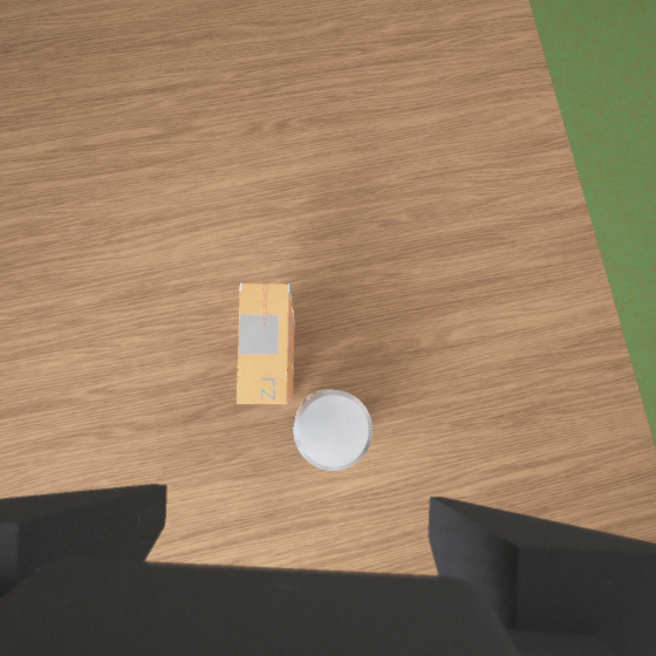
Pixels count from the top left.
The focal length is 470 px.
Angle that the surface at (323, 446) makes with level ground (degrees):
0
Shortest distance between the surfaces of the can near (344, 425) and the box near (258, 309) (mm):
10
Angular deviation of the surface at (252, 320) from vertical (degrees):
90
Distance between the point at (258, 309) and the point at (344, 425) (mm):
127
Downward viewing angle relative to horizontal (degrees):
82
